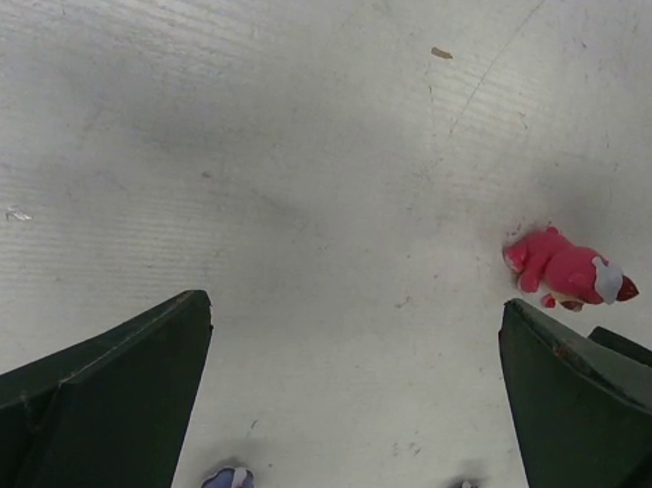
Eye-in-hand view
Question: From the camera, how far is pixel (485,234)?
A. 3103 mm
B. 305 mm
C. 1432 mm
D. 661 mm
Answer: B. 305 mm

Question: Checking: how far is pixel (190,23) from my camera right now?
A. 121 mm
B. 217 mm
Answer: B. 217 mm

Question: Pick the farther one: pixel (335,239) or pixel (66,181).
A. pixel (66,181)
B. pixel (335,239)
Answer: B. pixel (335,239)

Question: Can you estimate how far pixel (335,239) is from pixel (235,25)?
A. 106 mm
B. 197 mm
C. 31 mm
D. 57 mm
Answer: A. 106 mm

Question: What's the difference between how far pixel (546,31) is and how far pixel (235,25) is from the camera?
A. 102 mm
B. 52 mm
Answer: B. 52 mm

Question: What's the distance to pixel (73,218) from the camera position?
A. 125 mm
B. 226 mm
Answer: B. 226 mm

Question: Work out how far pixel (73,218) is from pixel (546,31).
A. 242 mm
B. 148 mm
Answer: A. 242 mm

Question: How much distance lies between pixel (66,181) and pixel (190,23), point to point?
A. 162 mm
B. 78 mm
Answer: B. 78 mm

